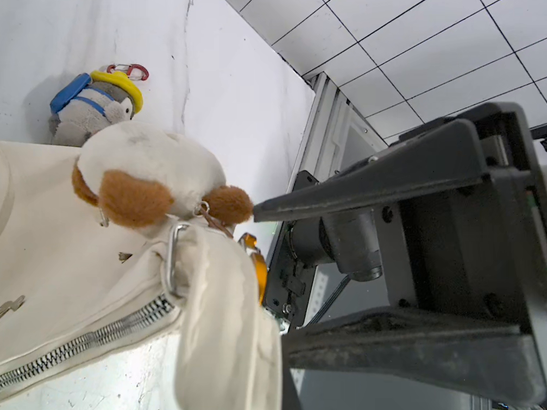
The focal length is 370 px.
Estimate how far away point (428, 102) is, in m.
0.631
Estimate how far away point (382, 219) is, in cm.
17.0
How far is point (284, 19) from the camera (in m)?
0.601
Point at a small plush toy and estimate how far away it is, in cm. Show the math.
Location: (101, 100)
Endpoints: (49, 127), (132, 82)
Span in pixels = √((132 - 49)² + (127 - 82)²) = 94 px
True span ≈ 9.1 cm
Depth = focal length · true span / span in pixels = 370 · 9.1 / 94 = 35.8 cm
